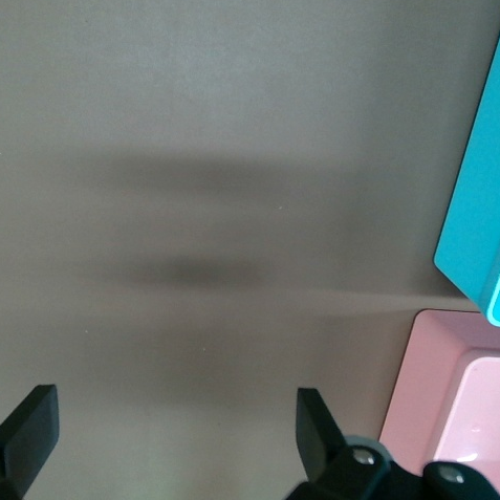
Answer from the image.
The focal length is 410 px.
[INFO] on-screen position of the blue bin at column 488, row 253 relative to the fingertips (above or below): Above.
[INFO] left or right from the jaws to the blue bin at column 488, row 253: Right.
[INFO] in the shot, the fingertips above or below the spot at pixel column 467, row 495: Above.
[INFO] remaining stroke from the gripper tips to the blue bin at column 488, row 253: 164 mm.
